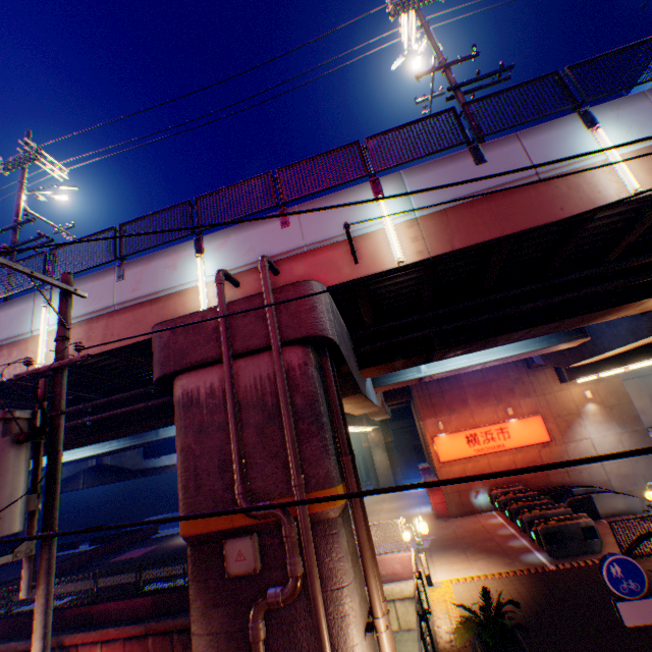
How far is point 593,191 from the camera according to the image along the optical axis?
23.3 ft

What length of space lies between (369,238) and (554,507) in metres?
14.8

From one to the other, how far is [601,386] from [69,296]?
26.3m

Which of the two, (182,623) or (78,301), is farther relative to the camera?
(182,623)

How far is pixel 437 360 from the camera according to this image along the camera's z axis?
1188cm

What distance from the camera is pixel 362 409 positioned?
15.3m

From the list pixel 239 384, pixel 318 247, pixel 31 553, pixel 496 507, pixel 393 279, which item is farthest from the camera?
pixel 496 507

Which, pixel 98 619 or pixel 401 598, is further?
pixel 98 619

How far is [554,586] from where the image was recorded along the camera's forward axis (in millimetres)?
10414

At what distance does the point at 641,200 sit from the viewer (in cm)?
701

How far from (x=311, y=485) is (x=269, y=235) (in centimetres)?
605

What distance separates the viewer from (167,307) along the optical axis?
873cm

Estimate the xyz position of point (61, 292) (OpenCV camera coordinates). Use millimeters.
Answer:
(-5106, -640, 6297)

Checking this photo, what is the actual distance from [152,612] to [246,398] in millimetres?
15168

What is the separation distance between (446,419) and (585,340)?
30.7 feet

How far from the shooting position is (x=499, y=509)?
57.9 feet

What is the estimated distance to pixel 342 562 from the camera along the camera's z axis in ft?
18.5

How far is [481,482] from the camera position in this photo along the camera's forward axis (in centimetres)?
2008

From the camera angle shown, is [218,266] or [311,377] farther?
[218,266]

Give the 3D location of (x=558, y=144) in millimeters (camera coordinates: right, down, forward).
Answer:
(5397, -4216, 7559)

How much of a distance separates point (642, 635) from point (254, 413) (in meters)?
10.6

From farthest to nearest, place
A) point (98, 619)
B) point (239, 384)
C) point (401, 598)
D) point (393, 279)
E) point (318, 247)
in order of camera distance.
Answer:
point (98, 619), point (401, 598), point (393, 279), point (318, 247), point (239, 384)

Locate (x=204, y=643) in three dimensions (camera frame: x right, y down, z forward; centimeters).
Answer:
(-211, 550, 565)
